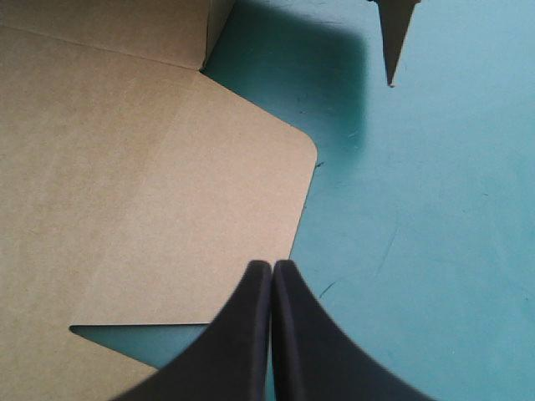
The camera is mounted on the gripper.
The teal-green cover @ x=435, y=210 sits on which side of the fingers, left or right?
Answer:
Right.
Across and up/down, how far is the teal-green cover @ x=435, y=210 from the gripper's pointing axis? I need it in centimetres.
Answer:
Right: 10 centimetres, down: 3 centimetres.
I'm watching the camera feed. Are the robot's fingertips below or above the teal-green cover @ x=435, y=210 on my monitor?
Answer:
Below.
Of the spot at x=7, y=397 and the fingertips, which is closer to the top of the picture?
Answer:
The fingertips.
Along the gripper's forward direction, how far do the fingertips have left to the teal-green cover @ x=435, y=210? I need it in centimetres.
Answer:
About 12 centimetres.
